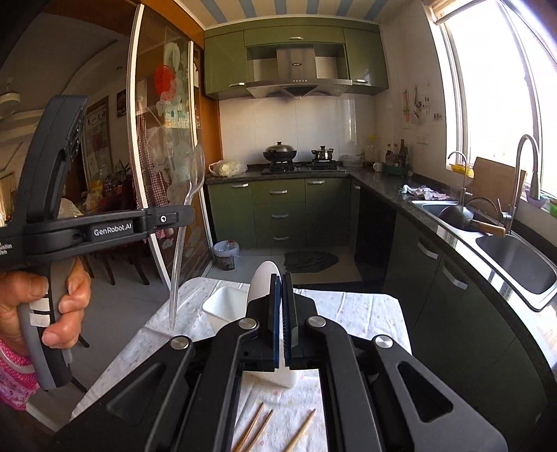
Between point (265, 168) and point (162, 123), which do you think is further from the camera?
point (265, 168)

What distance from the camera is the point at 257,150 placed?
2.215 meters

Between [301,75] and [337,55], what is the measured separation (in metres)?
0.572

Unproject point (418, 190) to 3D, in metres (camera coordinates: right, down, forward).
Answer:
(0.808, -0.226, 1.011)

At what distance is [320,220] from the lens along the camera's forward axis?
6.297ft

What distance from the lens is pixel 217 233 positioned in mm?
2037

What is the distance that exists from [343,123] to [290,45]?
1024mm

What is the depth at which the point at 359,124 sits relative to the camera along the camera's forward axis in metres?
2.035

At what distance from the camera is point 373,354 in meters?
0.061

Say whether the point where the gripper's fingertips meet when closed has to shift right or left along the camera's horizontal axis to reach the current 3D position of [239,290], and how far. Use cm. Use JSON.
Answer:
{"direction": "left", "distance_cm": 5.7}

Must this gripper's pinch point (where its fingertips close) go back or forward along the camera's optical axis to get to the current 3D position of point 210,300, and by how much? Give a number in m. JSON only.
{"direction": "forward", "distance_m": 0.159}

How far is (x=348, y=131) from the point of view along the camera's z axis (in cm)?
207.6

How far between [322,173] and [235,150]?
3.440ft

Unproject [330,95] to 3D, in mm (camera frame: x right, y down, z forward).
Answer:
(569, -1434, 1907)

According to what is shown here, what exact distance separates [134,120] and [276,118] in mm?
1570

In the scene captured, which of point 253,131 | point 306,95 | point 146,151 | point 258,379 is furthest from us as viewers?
point 253,131

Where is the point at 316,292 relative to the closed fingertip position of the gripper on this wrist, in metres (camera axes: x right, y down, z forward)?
(0.100, 0.122, 0.391)

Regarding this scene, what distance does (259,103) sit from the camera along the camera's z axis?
2.008 m

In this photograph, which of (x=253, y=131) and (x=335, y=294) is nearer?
(x=335, y=294)

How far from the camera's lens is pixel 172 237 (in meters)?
1.330

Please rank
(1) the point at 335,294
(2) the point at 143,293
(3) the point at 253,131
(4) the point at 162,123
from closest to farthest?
(1) the point at 335,294 → (4) the point at 162,123 → (2) the point at 143,293 → (3) the point at 253,131

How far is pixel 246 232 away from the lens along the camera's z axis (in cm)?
201.0

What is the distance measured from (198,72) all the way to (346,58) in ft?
4.537

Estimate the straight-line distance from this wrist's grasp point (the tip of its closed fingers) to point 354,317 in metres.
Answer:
0.375

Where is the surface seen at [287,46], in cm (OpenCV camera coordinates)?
(10.0, -172.8, 146.2)

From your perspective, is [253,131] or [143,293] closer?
[143,293]

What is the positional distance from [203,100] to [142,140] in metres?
1.050
